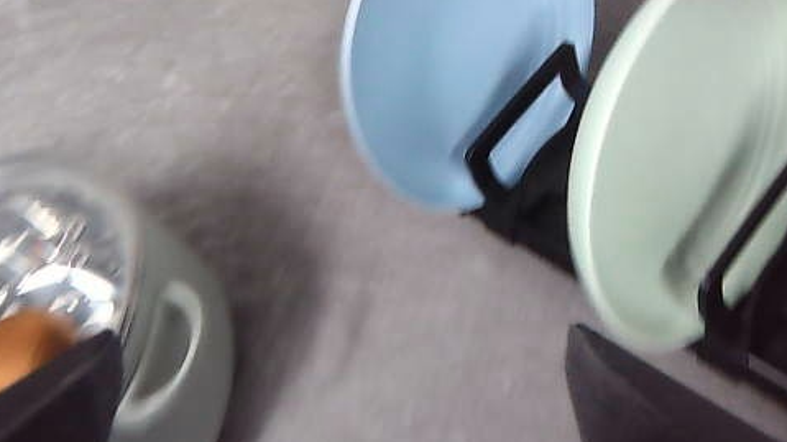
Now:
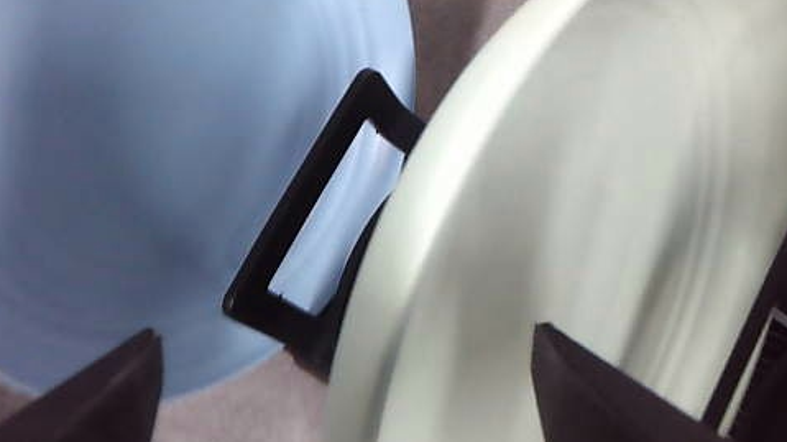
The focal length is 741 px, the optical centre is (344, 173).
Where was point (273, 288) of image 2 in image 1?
[490, 158]
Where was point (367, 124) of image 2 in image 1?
[557, 77]
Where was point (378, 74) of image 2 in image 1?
[572, 45]
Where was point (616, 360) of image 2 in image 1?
[699, 203]
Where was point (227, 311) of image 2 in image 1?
[466, 159]
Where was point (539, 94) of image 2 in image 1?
[686, 15]
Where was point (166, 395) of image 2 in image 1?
[419, 203]
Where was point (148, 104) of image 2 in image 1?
[443, 35]
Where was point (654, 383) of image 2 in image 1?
[719, 223]
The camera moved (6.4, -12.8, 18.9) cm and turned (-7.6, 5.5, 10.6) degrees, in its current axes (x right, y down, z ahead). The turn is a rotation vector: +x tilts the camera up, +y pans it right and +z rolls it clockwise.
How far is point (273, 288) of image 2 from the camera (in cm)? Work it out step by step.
Same point in image 1: (490, 158)
Lens distortion: small
Without the rotation = (490, 158) rotated by (7.6, -5.5, -10.6) degrees = (405, 40)
Parallax in y = 40 - 288 = -248 px
Pixels from centre = 40 - 173 = -133 px
Depth = (focal length * move down - pixels from centre * move ahead) / parallax = (741 * (-12.8) - (-133) * 18.9) / (-248) = (-9484.8 - (-2513.7)) / (-248) = -6971.1 / (-248) = 28.1 cm
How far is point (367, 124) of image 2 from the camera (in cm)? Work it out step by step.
Same point in image 1: (557, 77)
Lens distortion: small
Without the rotation = (557, 77) rotated by (7.6, -5.5, -10.6) degrees = (457, -53)
Parallax in y = -53 - 124 = -177 px
Pixels from centre = -53 - 173 = -226 px
Depth = (focal length * move down - pixels from centre * move ahead) / parallax = (741 * (-12.8) - (-226) * 18.9) / (-177) = (-9484.8 - (-4271.4)) / (-177) = -5213.4 / (-177) = 29.5 cm
